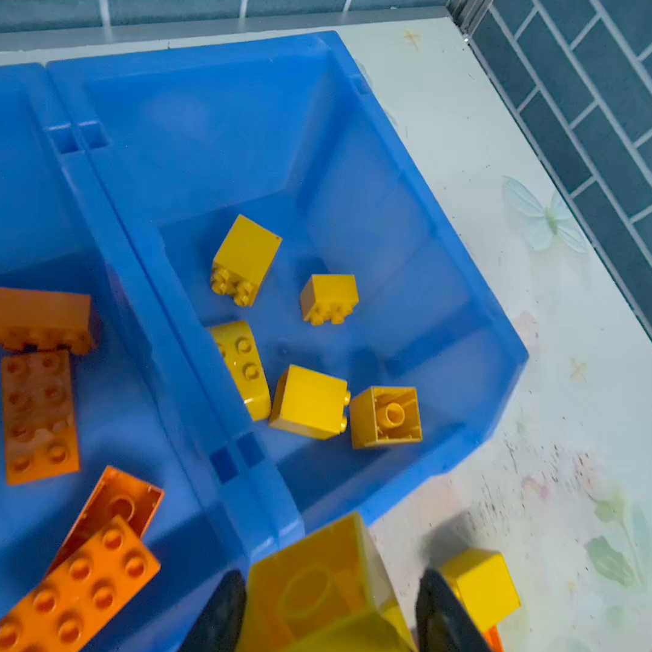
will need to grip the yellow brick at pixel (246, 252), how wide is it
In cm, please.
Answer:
Around 3.2cm.
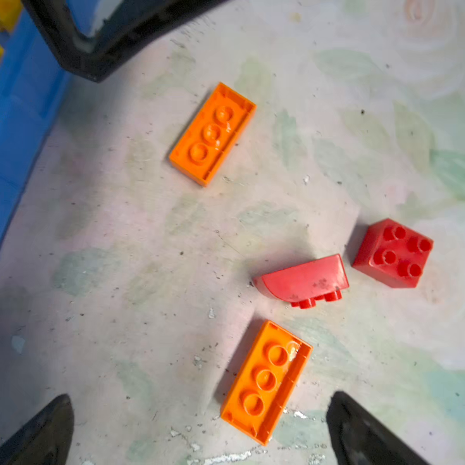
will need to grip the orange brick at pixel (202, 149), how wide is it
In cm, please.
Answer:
Around 3.3cm.
